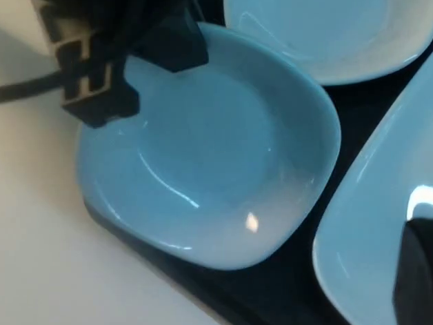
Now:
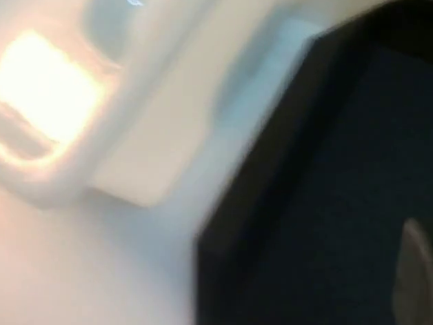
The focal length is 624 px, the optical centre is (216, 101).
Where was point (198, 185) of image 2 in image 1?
hidden
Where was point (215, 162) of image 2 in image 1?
hidden
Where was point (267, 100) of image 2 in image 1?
out of view
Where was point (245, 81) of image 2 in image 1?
out of view
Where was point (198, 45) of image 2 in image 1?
out of view
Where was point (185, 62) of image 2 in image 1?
out of view
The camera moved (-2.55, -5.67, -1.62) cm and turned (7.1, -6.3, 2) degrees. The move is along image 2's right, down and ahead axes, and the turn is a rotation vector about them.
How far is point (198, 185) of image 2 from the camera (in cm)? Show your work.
In image 1: hidden, so can't triangulate
Estimated depth ~ 47.2 cm
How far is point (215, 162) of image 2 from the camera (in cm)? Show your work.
In image 1: hidden, so can't triangulate
Estimated depth ~ 47.5 cm
